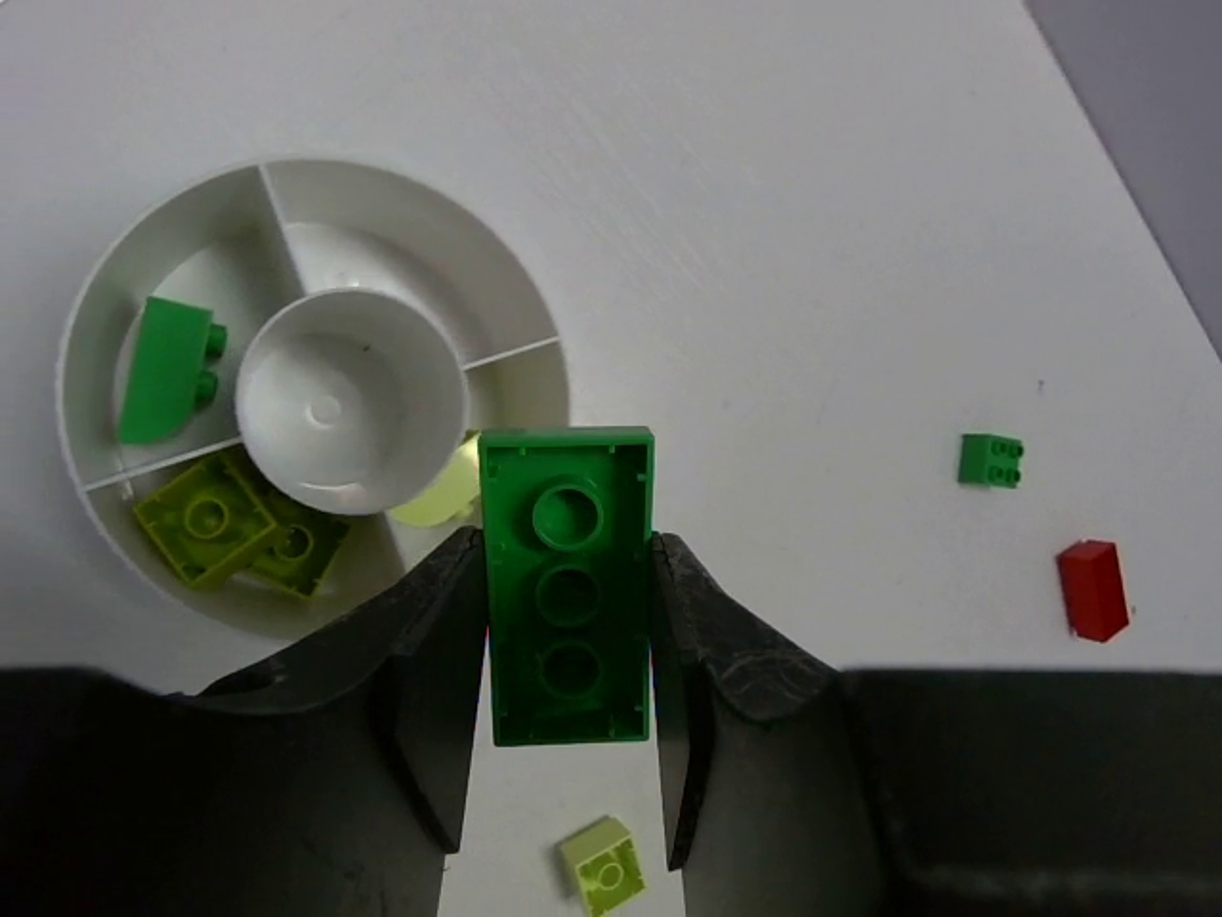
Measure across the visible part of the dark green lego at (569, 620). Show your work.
True size ~ 6.3 cm
Edge pixels: (565, 430), (573, 742)
Size in the image = sqrt((573 - 565)**2 + (742 - 430)**2) = 312 px
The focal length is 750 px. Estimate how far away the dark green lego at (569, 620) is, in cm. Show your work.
Depth = focal length * true size / size in the image = 750 * 6.3 / 312 = 15.1 cm
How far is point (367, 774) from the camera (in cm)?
7.1
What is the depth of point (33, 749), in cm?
3.5
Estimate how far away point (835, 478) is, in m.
0.43
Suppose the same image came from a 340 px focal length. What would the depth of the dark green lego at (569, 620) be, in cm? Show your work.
Depth = focal length * true size / size in the image = 340 * 6.3 / 312 = 6.9 cm
